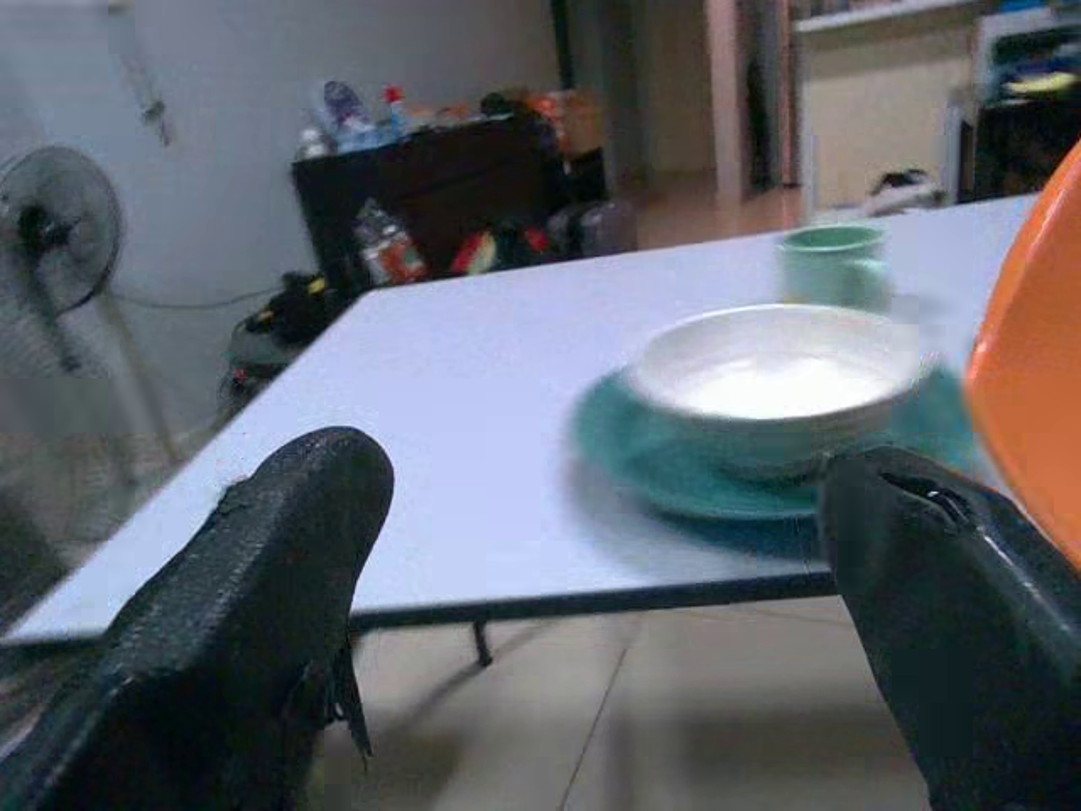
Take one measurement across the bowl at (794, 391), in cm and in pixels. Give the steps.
True size ~ 13.7 cm
Endpoints: (635, 391), (911, 391)
Apparent size = 911 - 635 = 276 px
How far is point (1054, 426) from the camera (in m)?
0.201
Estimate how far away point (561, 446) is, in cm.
46.9
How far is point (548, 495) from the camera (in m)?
0.420
